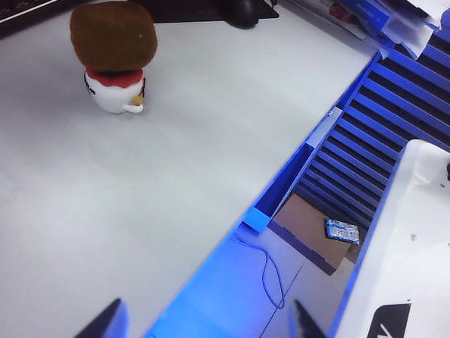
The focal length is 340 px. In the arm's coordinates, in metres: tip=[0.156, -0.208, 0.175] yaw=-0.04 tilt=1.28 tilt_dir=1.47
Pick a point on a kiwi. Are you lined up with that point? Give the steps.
Kiwi: at (114, 33)
Spot straight below the gripper: below the picture
Offset right in the picture: about -0.087 m
Offset up in the picture: about 0.232 m
Picture right, in the arm's axes = (cos(yaw), sin(yaw)) = (cos(-0.04), sin(-0.04)) = (0.999, -0.040)
Picture up, in the arm's axes = (-sin(yaw), cos(yaw)) = (0.040, 0.999)
Move = offset right * picture right + offset up * picture up = -0.087 * (0.999, -0.040) + 0.232 * (0.040, 0.999) = (-0.078, 0.235) m
Goal = tip + move = (0.156, -0.208) + (-0.078, 0.235) = (0.078, 0.027) m
Length of the move = sqrt((-0.078)^2 + 0.235^2) = 0.248 m
Lined up (within 0.02 m)? 0.248 >= 0.02, so no
